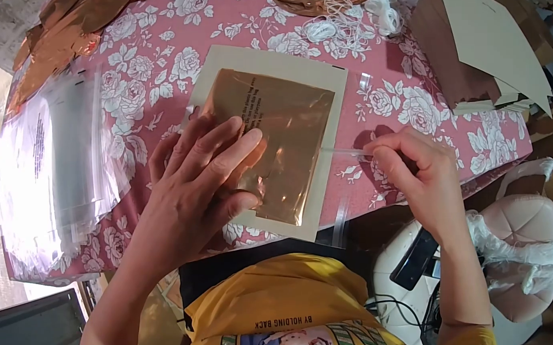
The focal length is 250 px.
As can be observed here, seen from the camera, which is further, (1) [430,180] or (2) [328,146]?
(2) [328,146]

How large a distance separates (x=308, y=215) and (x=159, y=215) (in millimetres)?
137

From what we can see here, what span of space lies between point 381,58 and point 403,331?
2.231 feet

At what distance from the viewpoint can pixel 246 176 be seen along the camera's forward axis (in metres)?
0.243

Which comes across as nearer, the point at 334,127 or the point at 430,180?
the point at 430,180

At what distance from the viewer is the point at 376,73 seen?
265 millimetres

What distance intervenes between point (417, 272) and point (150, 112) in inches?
26.42

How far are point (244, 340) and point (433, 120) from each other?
32.8 centimetres

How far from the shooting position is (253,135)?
0.723 ft

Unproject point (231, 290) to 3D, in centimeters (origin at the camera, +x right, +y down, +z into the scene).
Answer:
(-7.4, 18.9, 36.0)

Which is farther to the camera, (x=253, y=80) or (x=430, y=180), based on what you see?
(x=253, y=80)

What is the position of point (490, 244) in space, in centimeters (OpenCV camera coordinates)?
(60.5, 19.4, 47.7)

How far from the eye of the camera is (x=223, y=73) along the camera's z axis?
0.256 meters

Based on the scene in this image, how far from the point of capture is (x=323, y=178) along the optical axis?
0.787 ft

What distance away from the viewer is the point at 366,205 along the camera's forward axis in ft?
0.788

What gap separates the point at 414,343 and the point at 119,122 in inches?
33.32

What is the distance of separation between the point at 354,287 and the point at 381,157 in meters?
0.307

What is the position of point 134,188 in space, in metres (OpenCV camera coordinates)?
(-0.152, 0.015, 0.234)

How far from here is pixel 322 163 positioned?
0.242 meters

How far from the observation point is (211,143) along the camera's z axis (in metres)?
0.216

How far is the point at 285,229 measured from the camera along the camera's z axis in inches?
9.14
